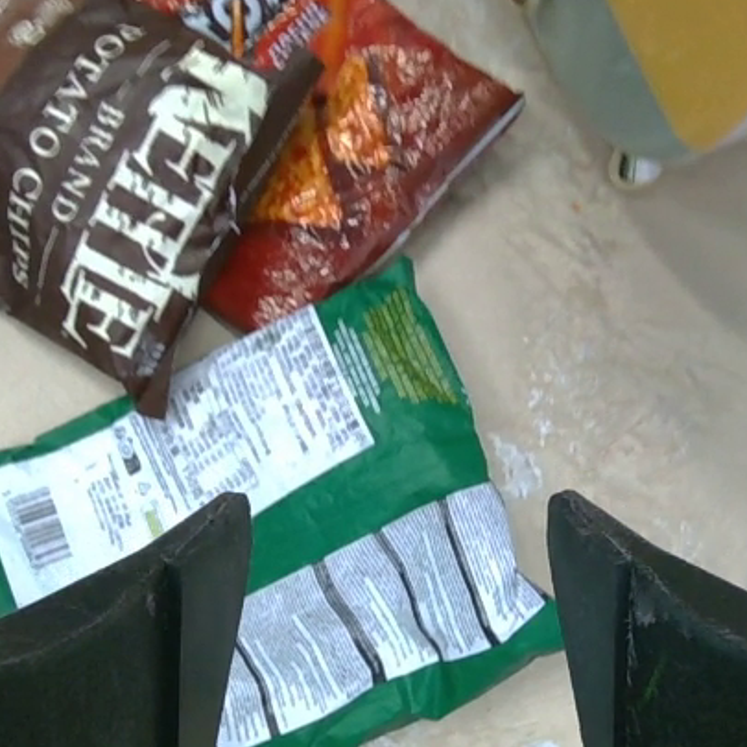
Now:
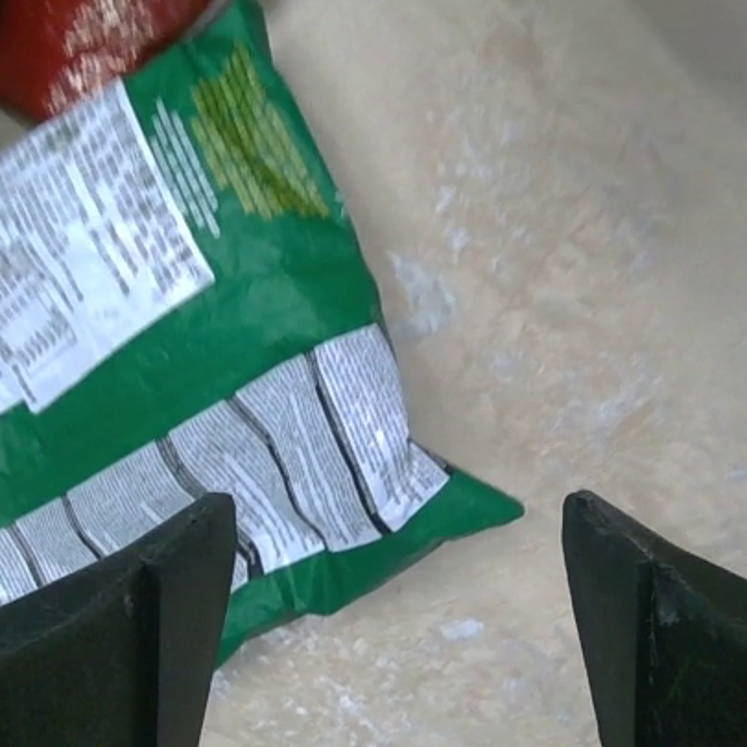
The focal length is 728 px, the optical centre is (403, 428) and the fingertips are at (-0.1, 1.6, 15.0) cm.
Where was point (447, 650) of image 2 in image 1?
out of view
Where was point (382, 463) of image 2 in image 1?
[494, 586]
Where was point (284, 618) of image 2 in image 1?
[399, 722]
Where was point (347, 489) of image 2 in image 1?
[465, 606]
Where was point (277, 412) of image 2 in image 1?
[411, 545]
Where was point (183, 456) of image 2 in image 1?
[333, 577]
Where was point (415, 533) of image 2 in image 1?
[517, 646]
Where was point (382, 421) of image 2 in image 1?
[495, 554]
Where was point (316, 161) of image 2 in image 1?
[449, 365]
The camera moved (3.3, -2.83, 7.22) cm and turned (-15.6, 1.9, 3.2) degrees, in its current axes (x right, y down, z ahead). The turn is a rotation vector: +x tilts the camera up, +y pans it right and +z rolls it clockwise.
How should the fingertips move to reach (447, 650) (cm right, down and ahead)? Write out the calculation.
Same point in image 1: out of view, so can't triangulate
Estimated depth: about 27.7 cm
Right of the camera = (x - centre x) * depth / focal length = (447 - 403) * 27.7 / 728 = 1.7 cm
Down from the camera = (y - centre y) * depth / focal length = (650 - 428) * 27.7 / 728 = 8.4 cm
From the fingertips = (right, down, depth) - fingertips = (1.7, 8.4, 27.7) - (-0.1, 1.6, 15.0) = (1.8, 6.8, 12.7) cm
Between the fingers? no
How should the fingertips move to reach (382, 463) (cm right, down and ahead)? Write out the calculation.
Same point in image 1: (494, 586)
Lens distortion: small
Corrected for the turn = (494, 586) rotated by (15.6, -1.9, -3.2) degrees = (471, 381)
Shift in x = 471 - 382 = 89 px
Pixels from centre = 471 - 403 = 68 px
Depth = (focal length * move right - pixels from centre * move ahead) / shift = (728 * 3.3 - 68 * 7.22) / 89 = (2402.4 - 490.96) / 89 = 1911.44 / 89 = 21.5 cm
Right of the camera = (x - centre x) * depth / focal length = (382 - 403) * 21.5 / 728 = -0.6 cm
Down from the camera = (y - centre y) * depth / focal length = (463 - 428) * 21.5 / 728 = 1.0 cm
From the fingertips = (right, down, depth) - fingertips = (-0.6, 1.0, 21.5) - (-0.1, 1.6, 15.0) = (-0.5, -0.6, 6.5) cm
Between the fingers? no
